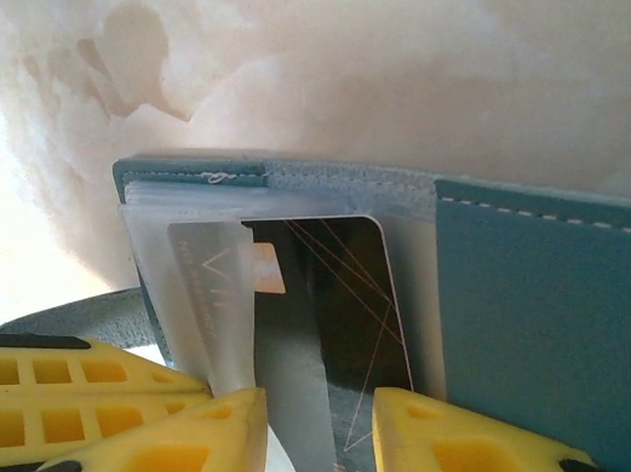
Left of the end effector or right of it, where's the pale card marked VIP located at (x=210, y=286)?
Left
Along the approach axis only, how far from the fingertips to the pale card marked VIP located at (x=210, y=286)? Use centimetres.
2.6 centimetres
